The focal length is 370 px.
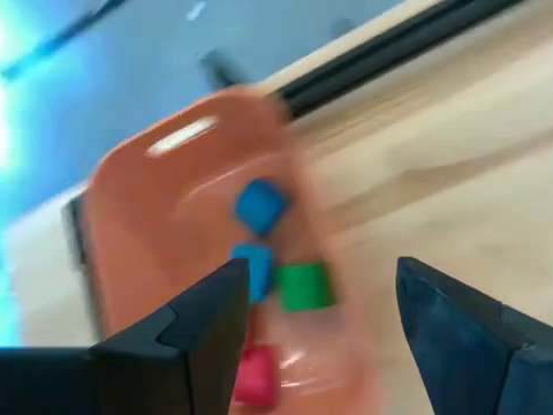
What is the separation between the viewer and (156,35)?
152.2cm

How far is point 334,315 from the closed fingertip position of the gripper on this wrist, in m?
0.16

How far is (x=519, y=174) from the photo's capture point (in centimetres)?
22.6

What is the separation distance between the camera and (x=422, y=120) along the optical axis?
0.25m

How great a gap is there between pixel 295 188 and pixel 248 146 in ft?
0.15

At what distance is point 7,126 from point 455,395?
219.5 cm

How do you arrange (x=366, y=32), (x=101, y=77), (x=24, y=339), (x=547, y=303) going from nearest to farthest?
1. (x=547, y=303)
2. (x=366, y=32)
3. (x=24, y=339)
4. (x=101, y=77)

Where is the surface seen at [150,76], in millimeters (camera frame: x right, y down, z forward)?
(-499, -519, 1503)

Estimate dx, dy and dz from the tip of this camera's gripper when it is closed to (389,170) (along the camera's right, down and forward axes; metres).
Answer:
(0.064, -0.046, 0.148)

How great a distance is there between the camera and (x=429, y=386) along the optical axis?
8.5 cm

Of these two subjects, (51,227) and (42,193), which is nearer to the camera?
(51,227)

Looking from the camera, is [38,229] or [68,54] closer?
[38,229]

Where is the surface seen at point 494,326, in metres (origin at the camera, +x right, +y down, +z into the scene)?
(0.039, 0.021, 0.065)

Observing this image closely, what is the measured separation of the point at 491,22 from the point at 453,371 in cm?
25.6

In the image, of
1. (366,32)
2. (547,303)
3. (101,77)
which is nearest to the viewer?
(547,303)

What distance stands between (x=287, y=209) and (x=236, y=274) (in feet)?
0.62

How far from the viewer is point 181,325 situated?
0.07m

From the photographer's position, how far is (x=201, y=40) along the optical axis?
56.33 inches

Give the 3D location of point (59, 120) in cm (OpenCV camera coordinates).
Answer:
(-94.8, -38.0, 166.8)

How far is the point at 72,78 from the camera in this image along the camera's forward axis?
1674mm

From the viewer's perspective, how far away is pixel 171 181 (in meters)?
0.29

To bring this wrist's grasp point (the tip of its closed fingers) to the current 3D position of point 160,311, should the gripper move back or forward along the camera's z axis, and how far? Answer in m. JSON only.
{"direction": "back", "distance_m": 0.036}

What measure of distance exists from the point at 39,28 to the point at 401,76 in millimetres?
2096

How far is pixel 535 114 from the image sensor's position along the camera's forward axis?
8.94 inches

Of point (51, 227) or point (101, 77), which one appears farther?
point (101, 77)

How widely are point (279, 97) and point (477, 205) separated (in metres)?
0.16

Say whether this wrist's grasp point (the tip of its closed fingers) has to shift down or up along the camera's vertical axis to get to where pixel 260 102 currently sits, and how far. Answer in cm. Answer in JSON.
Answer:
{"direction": "up", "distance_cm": 8.1}
